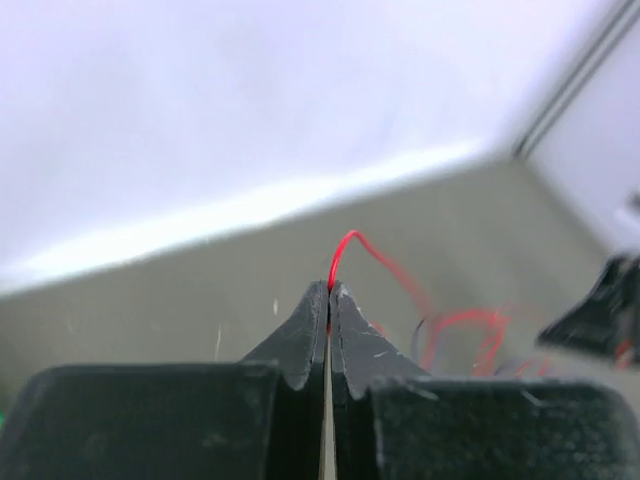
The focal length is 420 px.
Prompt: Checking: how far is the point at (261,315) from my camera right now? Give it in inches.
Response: 19.8 in

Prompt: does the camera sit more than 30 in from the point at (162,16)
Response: Nope

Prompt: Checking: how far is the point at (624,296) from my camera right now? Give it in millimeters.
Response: 360 mm

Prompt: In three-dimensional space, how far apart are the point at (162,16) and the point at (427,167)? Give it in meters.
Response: 0.478 m

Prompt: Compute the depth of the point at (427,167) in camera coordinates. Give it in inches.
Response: 27.7 in

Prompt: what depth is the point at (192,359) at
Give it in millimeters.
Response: 460 mm

